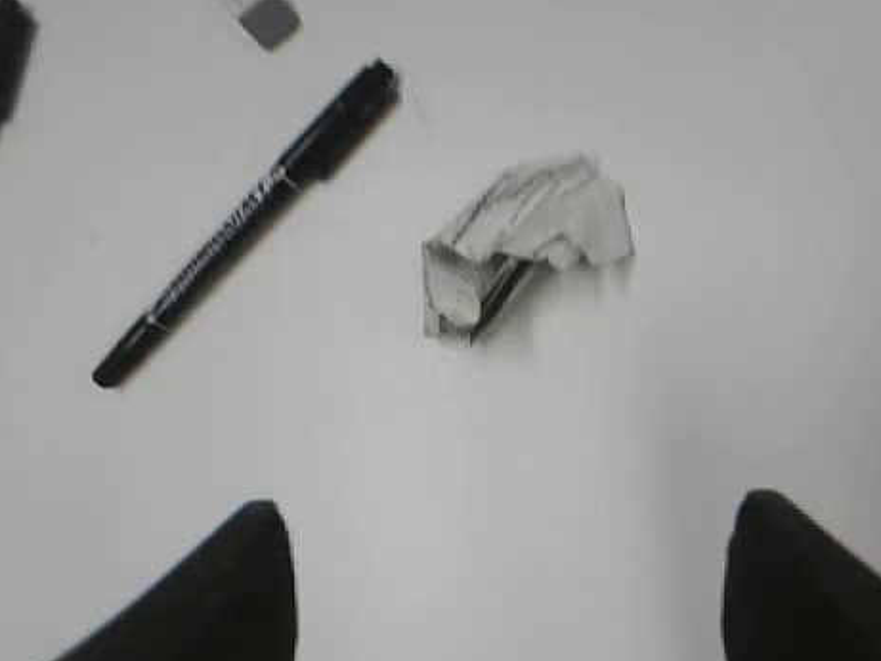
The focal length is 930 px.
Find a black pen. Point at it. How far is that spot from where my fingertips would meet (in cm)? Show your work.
Where the fingertips would meet: at (512, 570), depth ≈ 12.1 cm
Black pen: at (312, 159), depth ≈ 30.1 cm
Ahead = object depth − fingertip depth = 30.1 − 12.1 = 18.0 cm
Right of the fingertips ≈ -6.6 cm
Down from the fingertips ≈ -9.4 cm
Total distance = √(ahead² + right² + down²) = √(18.0² + (-6.6)² + (-9.4)²) = 21.4 cm
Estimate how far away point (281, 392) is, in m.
0.299
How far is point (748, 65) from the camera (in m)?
0.295
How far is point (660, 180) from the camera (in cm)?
29.3
